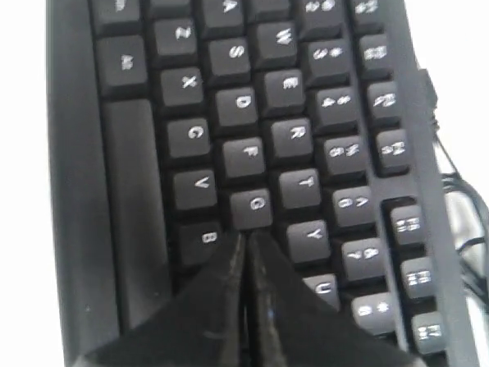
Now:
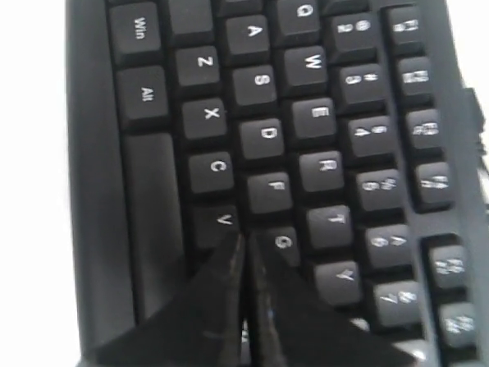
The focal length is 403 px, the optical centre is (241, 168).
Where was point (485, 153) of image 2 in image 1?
[438, 127]
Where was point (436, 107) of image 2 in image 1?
[394, 80]
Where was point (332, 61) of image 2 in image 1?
[301, 37]
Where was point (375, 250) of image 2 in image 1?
[341, 211]
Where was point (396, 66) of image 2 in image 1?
[359, 44]
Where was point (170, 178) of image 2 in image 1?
[148, 142]
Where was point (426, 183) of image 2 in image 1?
[385, 150]
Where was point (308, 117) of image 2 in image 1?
[280, 88]
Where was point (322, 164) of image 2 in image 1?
[293, 131]
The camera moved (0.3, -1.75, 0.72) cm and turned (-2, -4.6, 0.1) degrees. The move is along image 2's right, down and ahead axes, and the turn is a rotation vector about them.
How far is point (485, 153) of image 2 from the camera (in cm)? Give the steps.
Same point in image 1: (438, 127)
Lens distortion: small
With the camera's turn undone = (438, 127) rotated by (2, 4.6, -0.1) degrees = (481, 110)
Disparity in y = 110 - 153 = -43 px
Pixels from centre = 110 - 168 = -58 px
Depth = (focal length * move down - pixels from centre * move ahead) / disparity = (403 * (-1.75) - (-58) * 0.72) / (-43) = (-705.25 - (-41.76)) / (-43) = -663.49 / (-43) = 15.4 cm
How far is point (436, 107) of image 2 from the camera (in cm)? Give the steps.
Same point in image 1: (394, 80)
Lens distortion: small
With the camera's turn undone = (394, 80) rotated by (2, 4.6, -0.1) degrees = (434, 61)
Disparity in y = 61 - 107 = -46 px
Pixels from centre = 61 - 168 = -107 px
Depth = (focal length * move down - pixels from centre * move ahead) / disparity = (403 * (-1.75) - (-107) * 0.72) / (-46) = (-705.25 - (-77.04)) / (-46) = -628.21 / (-46) = 13.7 cm
